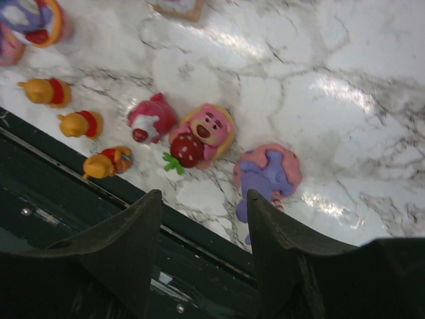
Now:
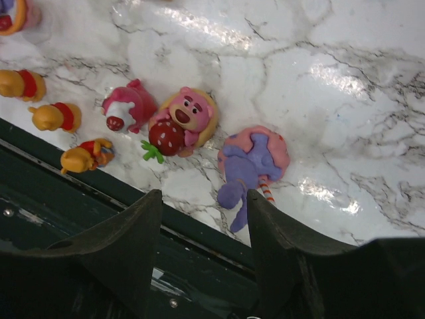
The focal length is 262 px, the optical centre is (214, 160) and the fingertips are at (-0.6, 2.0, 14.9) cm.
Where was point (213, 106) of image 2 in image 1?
[231, 122]
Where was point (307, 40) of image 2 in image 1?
[323, 66]
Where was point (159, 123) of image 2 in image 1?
[180, 136]
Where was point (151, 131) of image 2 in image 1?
[172, 144]
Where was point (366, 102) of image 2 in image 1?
[378, 126]
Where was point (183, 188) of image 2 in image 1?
[197, 198]
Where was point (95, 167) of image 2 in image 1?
[114, 174]
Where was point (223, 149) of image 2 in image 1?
[239, 164]
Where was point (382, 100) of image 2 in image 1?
[393, 125]
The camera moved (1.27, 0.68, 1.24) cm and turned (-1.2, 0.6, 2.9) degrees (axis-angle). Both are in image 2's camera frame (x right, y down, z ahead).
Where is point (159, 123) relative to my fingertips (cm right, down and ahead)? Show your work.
Match in image 1: (180, 136)
Lens distortion: small
With the camera's turn undone = (180, 136) rotated by (1.2, -0.6, -2.9) degrees = (176, 132)
Shift in x = 176 − 159 = 17 px
Pixels from centre = 176 − 214 = -38 px
Depth = (focal length × move right − pixels from centre × move ahead) ÷ shift = (262 × 1.27 − (-38) × 1.24) ÷ 17 = (332.74 − (-47.12)) ÷ 17 = 379.86 ÷ 17 = 22.3 cm
Right of the camera = (x − centre x) × depth ÷ focal length = (159 − 214) × 22.3 ÷ 262 = -4.7 cm
Down from the camera = (y − centre y) × depth ÷ focal length = (123 − 160) × 22.3 ÷ 262 = -3.1 cm
From the fingertips = (right, down, depth) − fingertips = (-4.7, -3.1, 22.3) − (-0.6, 2.0, 14.9) = (-4.1, -5.1, 7.4) cm
If I closed now, would that point be between the fingertips? no
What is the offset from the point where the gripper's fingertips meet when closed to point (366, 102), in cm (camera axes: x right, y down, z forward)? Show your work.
Match in image 1: (378, 126)
Lens distortion: small, but the shift is too small to rely on once the turn is undone
Estimated depth ≈ 22.0 cm
Right of the camera ≈ 13.0 cm
Down from the camera ≈ -5.0 cm
From the fingertips = (right, down, depth) − fingertips = (13.0, -5.0, 22.0) − (-0.6, 2.0, 14.9) = (13.6, -7.0, 7.1) cm
If I closed now, would that point be between the fingertips? no
